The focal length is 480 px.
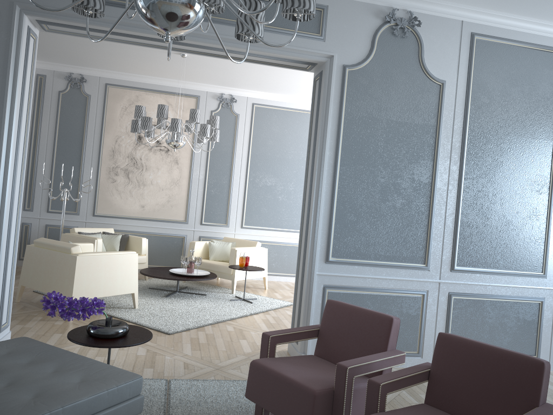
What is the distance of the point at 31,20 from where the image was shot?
3.15 m

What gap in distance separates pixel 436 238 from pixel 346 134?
105 centimetres

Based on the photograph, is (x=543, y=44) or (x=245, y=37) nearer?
(x=245, y=37)

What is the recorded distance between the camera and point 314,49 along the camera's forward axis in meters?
3.43

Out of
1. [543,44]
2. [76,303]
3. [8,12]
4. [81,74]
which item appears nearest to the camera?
[76,303]

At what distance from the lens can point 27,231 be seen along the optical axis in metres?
6.42

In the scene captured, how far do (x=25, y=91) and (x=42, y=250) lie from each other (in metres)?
1.74

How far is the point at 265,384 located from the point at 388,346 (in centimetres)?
63

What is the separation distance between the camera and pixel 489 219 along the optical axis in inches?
146

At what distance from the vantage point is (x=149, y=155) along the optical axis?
6730 millimetres

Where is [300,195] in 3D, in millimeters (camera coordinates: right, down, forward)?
(360, -49, 7175)

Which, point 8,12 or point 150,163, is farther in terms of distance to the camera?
point 150,163

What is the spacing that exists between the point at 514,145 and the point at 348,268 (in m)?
1.66

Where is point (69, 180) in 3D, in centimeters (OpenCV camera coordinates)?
(-281, -25, 652)

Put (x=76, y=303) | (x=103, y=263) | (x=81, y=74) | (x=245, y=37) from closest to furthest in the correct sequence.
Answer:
1. (x=245, y=37)
2. (x=76, y=303)
3. (x=103, y=263)
4. (x=81, y=74)

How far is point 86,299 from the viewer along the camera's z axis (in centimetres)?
238

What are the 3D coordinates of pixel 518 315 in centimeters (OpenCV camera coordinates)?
(191, 92, 378)

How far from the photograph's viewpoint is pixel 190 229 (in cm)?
685

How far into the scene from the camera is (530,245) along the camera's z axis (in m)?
3.80

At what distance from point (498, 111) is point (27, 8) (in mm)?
3431

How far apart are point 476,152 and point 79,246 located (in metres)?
3.40

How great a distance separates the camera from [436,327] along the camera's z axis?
3637mm

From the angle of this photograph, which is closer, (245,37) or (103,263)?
(245,37)
